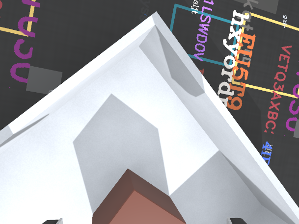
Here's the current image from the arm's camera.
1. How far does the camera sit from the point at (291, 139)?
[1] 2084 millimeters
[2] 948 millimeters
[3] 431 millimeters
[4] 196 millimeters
4
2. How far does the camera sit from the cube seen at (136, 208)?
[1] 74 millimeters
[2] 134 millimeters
2
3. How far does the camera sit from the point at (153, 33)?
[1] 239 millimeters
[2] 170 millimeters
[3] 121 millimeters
3
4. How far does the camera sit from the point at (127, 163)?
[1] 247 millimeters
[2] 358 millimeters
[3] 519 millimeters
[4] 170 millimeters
4
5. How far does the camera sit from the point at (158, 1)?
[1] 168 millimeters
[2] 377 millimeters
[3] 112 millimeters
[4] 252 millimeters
1
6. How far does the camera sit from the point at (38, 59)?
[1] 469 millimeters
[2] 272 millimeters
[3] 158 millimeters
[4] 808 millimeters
3
